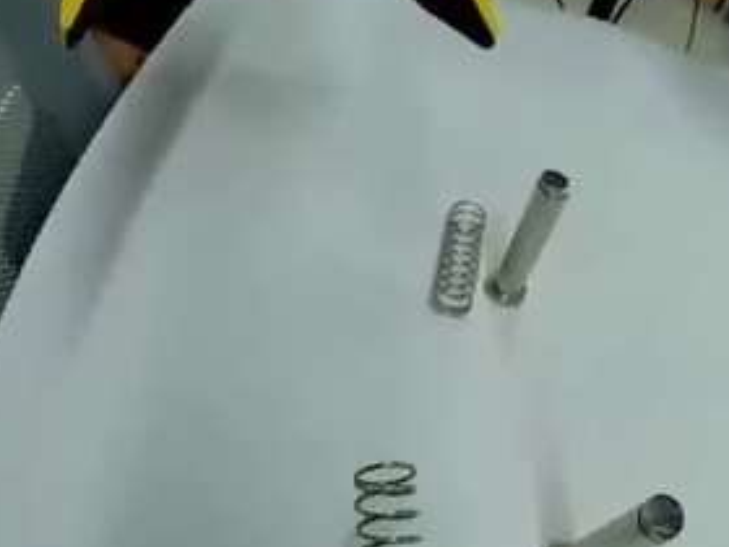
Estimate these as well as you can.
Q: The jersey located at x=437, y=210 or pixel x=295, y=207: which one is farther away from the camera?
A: not in frame
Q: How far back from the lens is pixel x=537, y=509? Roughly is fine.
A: 0.16 meters
